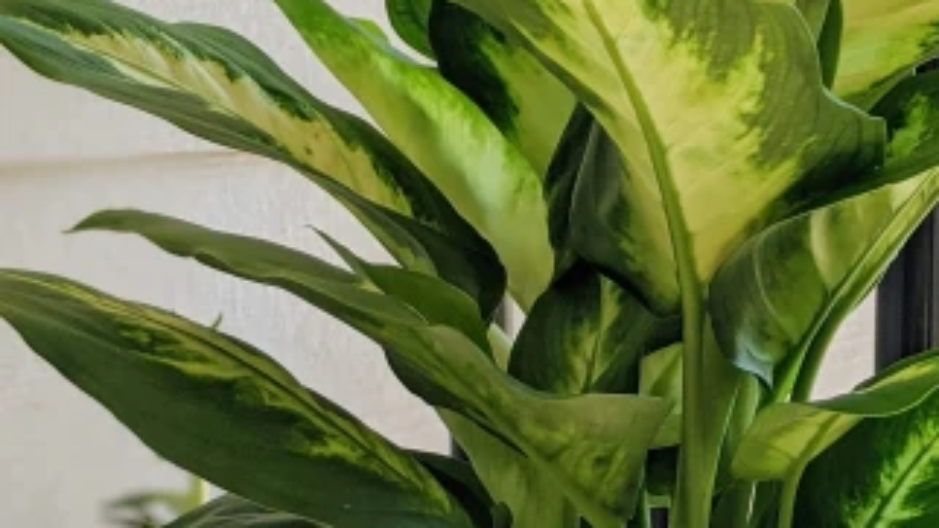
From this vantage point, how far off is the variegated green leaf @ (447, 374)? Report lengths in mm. 732
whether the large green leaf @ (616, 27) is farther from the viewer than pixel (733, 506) no
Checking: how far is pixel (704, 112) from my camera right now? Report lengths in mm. 693
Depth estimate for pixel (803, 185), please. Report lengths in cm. 72.2
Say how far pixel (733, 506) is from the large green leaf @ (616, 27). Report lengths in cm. 15.0
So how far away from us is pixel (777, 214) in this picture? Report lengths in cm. 72.6
